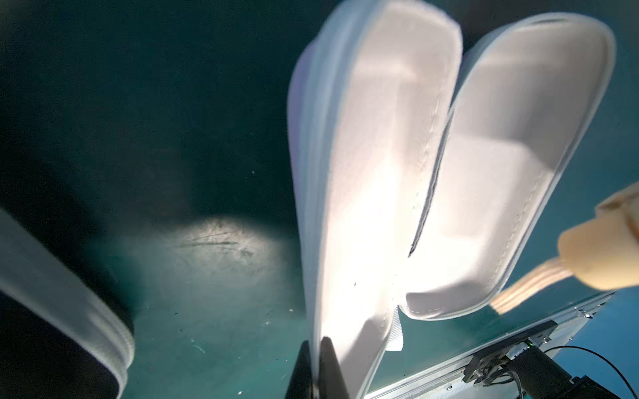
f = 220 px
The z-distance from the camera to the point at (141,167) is 0.09 m.
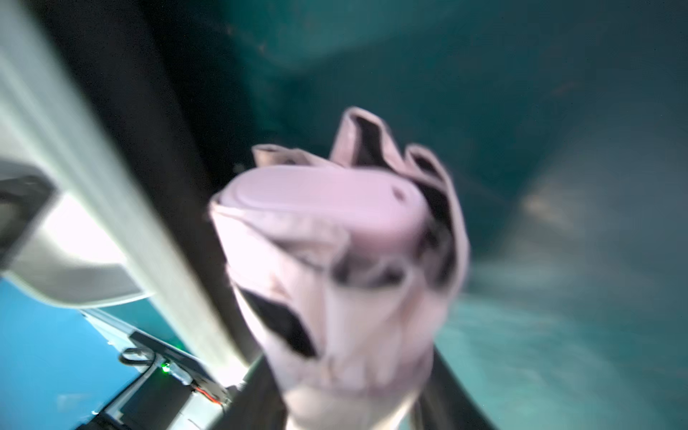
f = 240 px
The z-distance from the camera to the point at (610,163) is 0.06 m.
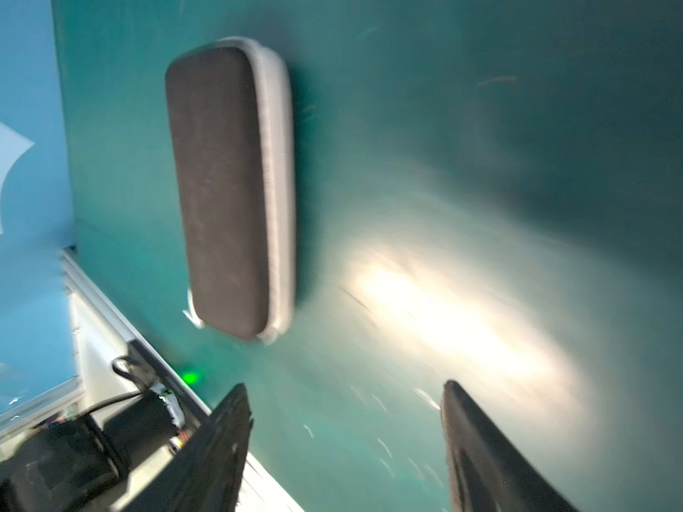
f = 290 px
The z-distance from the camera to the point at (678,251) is 0.11 m.
